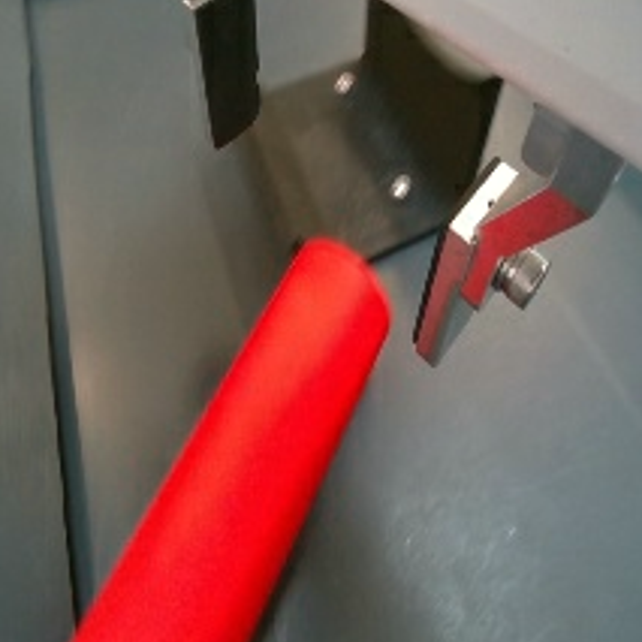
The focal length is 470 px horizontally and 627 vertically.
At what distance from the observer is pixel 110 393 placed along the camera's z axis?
22.7cm

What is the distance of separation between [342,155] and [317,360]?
134 mm

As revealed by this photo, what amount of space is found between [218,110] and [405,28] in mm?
149

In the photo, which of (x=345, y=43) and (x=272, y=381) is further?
(x=345, y=43)

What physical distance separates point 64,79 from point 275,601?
0.30m

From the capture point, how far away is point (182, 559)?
15.0 centimetres

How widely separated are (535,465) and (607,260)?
0.347ft

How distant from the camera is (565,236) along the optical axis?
0.877ft

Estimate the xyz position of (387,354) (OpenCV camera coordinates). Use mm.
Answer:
(33, 12, 237)

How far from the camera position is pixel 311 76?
312mm

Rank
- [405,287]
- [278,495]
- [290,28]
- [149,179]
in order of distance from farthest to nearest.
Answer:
[290,28], [149,179], [405,287], [278,495]

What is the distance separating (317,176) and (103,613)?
0.20m

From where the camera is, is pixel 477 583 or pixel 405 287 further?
pixel 405 287

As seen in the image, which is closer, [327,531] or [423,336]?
[423,336]

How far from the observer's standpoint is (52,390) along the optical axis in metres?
0.22

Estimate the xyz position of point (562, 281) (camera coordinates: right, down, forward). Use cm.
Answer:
(12.8, -1.6, 25.4)

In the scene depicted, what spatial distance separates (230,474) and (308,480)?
3.0 cm

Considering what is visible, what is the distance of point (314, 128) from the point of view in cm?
29.2

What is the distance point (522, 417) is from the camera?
22.3cm

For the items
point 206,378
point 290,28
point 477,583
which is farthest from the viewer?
point 290,28

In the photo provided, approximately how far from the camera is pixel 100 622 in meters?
0.15

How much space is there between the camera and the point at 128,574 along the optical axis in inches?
5.97

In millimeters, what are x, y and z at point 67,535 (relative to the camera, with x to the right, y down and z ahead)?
(-110, 70, 200)
